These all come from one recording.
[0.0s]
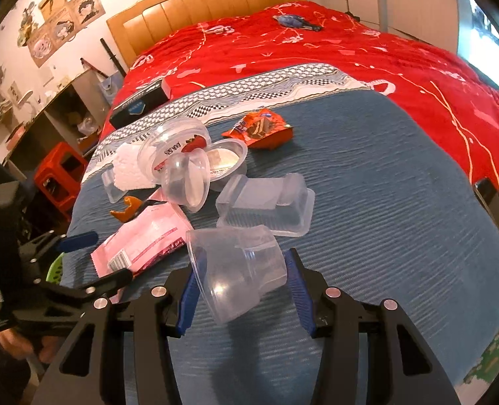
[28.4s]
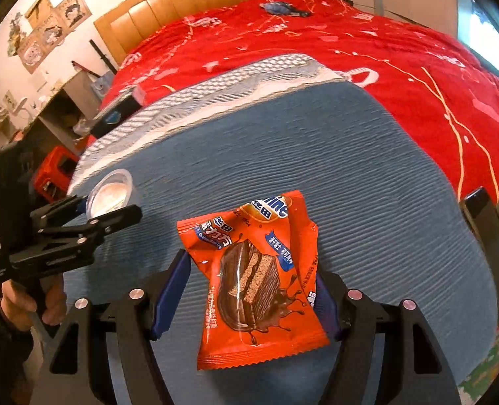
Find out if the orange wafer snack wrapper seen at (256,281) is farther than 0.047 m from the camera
yes
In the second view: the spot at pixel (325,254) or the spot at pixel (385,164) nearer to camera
the spot at pixel (325,254)
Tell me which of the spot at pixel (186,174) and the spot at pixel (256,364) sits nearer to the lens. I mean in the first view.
the spot at pixel (256,364)
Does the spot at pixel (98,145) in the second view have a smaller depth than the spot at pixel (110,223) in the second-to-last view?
no
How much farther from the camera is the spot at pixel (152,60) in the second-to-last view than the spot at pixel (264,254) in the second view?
0.864 m
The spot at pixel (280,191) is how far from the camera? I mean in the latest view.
0.199 m
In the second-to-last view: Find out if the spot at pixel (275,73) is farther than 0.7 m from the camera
no
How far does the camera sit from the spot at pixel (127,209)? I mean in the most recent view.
0.161 m
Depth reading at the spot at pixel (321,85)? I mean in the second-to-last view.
0.337 m
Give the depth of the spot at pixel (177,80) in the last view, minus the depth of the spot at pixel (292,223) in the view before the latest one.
0.286 m
